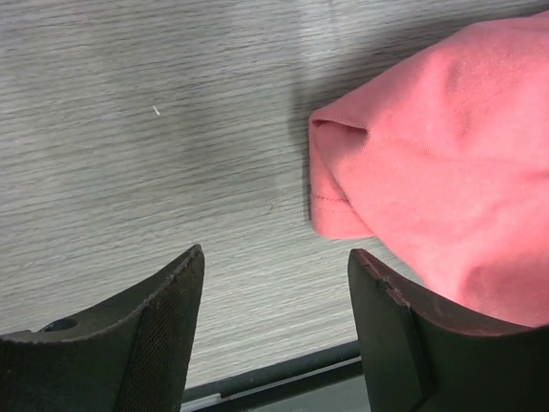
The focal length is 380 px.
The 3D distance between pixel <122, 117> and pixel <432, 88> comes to 4.7in.
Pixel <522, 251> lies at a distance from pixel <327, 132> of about 4.9in.
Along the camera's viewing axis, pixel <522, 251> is 7.4in out.
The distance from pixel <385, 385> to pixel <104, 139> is 5.4in.
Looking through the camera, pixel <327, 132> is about 6.0in away.
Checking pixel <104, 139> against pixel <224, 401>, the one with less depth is pixel <104, 139>.
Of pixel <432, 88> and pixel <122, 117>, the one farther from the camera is pixel <122, 117>.
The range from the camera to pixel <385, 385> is 3.9in.
